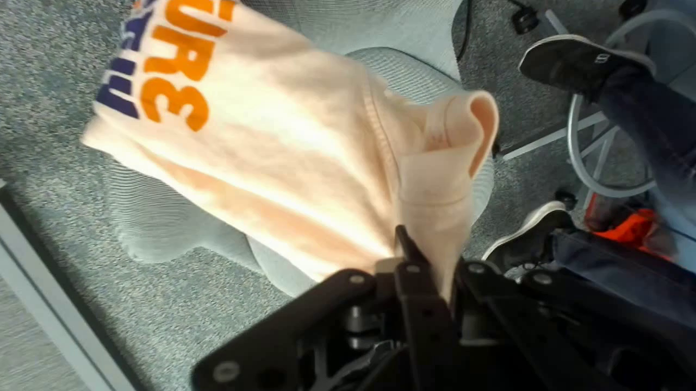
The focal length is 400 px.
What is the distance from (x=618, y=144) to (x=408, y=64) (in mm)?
1087

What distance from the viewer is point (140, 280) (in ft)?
3.54

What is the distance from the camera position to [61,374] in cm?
108.4

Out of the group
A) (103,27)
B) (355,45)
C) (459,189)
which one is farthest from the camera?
(103,27)

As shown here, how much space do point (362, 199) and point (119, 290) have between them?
1114 mm

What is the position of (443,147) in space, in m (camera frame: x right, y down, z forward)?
(0.039, -0.021, 0.165)

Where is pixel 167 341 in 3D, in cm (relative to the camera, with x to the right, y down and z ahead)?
(-53.0, 41.8, 115.9)

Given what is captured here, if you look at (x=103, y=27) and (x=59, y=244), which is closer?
(x=103, y=27)

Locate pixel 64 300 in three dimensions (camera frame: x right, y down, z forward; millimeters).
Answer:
(-720, 260, 1010)

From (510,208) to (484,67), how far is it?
49.3 cm

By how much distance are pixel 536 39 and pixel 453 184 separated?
1265mm

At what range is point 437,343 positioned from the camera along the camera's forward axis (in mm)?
87

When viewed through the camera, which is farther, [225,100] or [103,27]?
[103,27]

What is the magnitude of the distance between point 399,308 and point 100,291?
3.898 ft

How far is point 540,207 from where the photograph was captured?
1406 millimetres

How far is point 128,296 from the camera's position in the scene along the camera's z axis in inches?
42.61

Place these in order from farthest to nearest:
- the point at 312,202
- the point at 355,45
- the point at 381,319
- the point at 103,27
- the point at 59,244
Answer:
the point at 59,244 > the point at 103,27 > the point at 355,45 > the point at 312,202 > the point at 381,319

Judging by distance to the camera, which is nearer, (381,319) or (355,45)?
(381,319)

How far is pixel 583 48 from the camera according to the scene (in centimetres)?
98.3

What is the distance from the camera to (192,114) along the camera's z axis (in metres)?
0.20

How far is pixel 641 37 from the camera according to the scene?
112.4cm

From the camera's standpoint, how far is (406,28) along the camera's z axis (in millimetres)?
535

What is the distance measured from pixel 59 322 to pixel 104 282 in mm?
141
